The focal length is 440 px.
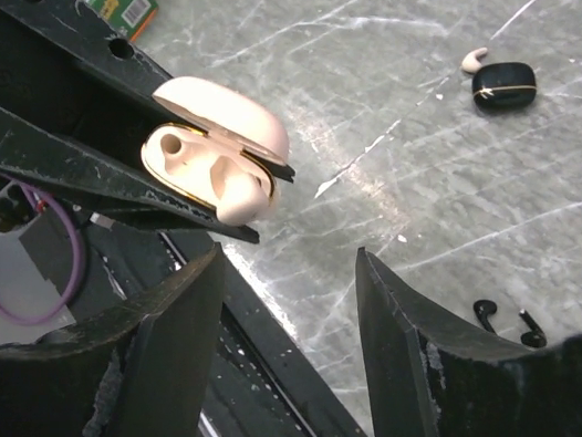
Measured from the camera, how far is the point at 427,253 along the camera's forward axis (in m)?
0.378

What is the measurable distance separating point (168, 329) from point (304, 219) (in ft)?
1.075

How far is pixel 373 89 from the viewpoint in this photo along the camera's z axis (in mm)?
427

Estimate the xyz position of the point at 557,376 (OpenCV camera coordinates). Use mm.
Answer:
(21, 13, 34)

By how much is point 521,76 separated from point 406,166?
0.410 feet

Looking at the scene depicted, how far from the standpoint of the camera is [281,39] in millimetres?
468

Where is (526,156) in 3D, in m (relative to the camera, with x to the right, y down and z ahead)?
(0.208, -0.055, 0.376)

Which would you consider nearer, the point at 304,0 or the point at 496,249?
the point at 496,249

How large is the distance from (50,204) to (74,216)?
32 mm

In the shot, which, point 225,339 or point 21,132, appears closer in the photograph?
point 21,132

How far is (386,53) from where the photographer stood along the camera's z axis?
433 mm

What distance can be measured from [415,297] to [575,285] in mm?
317

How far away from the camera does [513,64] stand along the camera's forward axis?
1.231 ft

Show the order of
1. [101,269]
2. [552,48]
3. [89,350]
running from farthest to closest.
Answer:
[101,269]
[552,48]
[89,350]

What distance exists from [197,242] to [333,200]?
0.468ft

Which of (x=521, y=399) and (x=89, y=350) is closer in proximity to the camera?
(x=521, y=399)

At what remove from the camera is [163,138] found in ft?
0.540

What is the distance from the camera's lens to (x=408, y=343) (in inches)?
2.93

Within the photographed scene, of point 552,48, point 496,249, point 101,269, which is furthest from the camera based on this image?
point 101,269

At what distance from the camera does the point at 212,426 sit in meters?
0.388

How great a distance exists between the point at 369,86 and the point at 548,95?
0.538ft

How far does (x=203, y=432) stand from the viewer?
38.8 centimetres

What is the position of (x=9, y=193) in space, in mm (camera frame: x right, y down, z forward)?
(-323, -29, 504)
